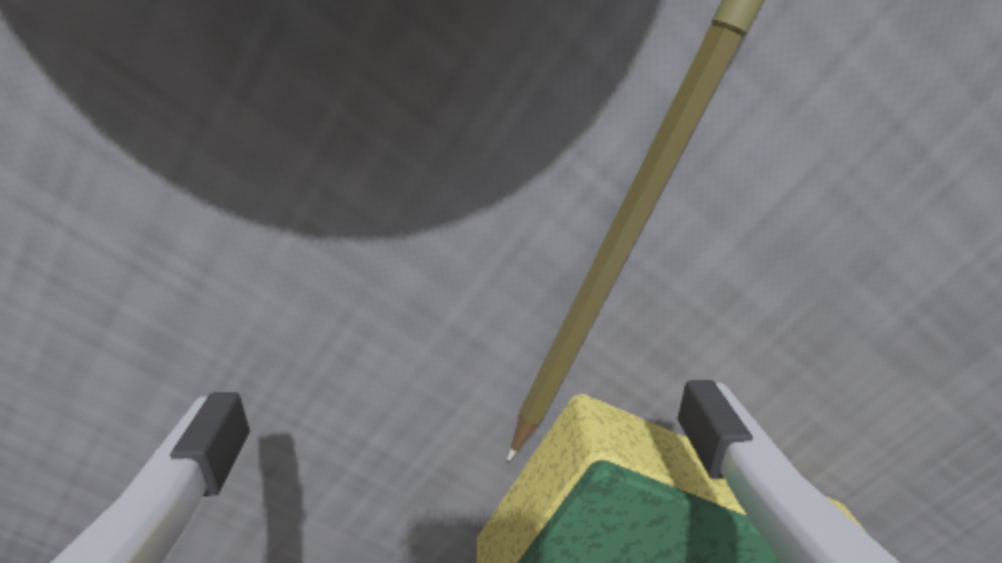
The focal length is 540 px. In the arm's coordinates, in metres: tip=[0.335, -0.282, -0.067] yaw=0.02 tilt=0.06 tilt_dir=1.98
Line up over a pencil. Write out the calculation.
Pencil: at (646, 188)
Spot straight below the gripper: (467, 350)
Offset right in the picture ≈ 0.043 m
Offset up in the picture ≈ 0.047 m
Picture right, in the arm's axes = (cos(yaw), sin(yaw)) = (cos(0.02), sin(0.02)) = (1.000, 0.020)
Picture up, in the arm's axes = (-sin(yaw), cos(yaw)) = (-0.020, 1.000)
Move = offset right * picture right + offset up * picture up = 0.043 * (1.000, 0.020) + 0.047 * (-0.020, 1.000) = (0.042, 0.048) m
Goal = tip + move = (0.335, -0.282) + (0.042, 0.048) = (0.377, -0.234) m
Length of the move = sqrt(0.042^2 + 0.048^2) = 0.064 m
Lined up already (within 0.02 m)? 0.064 >= 0.02, so no
